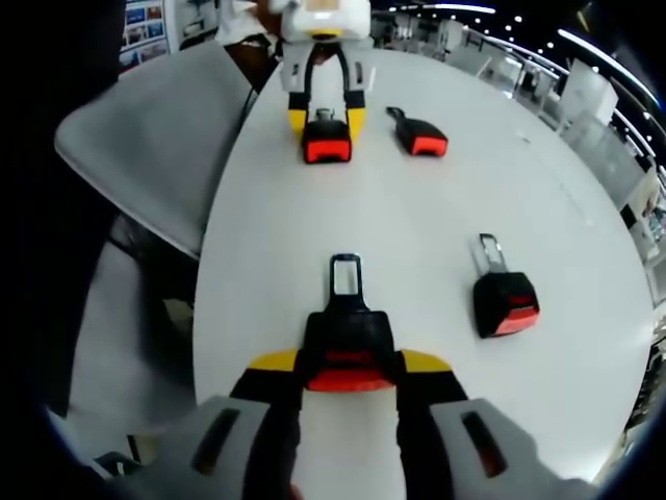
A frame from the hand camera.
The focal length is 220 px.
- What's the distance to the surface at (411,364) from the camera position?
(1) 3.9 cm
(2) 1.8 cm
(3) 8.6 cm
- (3) 8.6 cm
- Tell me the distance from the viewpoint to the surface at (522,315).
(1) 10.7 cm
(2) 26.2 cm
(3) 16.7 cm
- (1) 10.7 cm
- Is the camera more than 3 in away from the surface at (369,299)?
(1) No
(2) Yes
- (2) Yes
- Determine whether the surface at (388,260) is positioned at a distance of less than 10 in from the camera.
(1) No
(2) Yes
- (2) Yes
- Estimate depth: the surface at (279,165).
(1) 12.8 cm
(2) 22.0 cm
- (2) 22.0 cm
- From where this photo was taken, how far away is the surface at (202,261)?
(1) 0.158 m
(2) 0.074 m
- (1) 0.158 m
